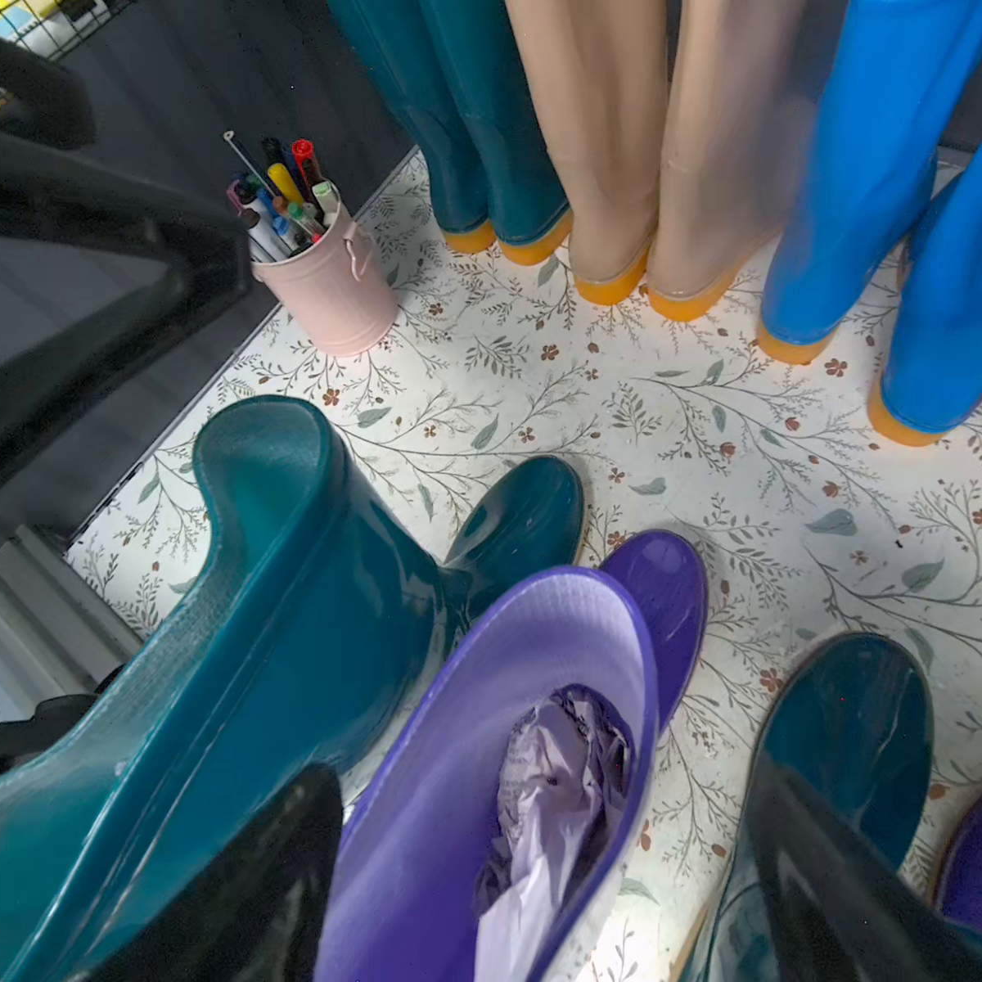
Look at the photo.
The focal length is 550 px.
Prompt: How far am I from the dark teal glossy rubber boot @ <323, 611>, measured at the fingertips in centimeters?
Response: Close to 10.2 cm.

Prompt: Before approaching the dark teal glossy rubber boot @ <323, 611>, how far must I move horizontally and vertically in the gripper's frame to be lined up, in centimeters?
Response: Move 7.1 cm left and 2.0 cm down.

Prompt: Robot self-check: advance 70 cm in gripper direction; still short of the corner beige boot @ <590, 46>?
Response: no

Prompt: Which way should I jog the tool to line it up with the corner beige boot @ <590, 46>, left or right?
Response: Right, I think.

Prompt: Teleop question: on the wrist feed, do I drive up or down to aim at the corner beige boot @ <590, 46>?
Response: Move up in the image.

